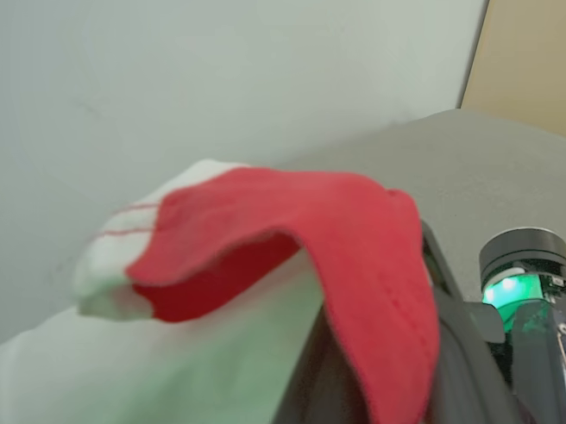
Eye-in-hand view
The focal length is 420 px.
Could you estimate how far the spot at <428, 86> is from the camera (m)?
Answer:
around 1.341 meters
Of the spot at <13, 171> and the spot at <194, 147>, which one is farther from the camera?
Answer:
the spot at <194, 147>
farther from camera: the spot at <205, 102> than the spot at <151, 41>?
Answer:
yes
